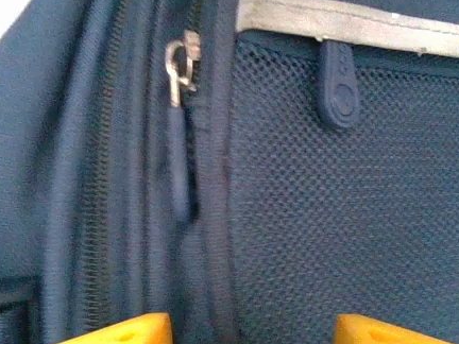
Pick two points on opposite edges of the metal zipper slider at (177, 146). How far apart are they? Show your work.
True size ≈ 4.3 cm
Endpoints: (174, 212), (184, 34)
Size in the image = √((184 − 174)² + (212 − 34)²) = 178 px
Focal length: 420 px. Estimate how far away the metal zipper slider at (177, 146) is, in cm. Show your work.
Depth = focal length × true size ÷ size in the image = 420 × 4.3 ÷ 178 = 10.1 cm
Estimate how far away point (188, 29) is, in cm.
10.3
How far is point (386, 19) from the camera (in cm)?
11.4
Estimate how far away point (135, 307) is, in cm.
10.2
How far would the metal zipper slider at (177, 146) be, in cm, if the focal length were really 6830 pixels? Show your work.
Depth = focal length × true size ÷ size in the image = 6830 × 4.3 ÷ 178 = 165.0 cm
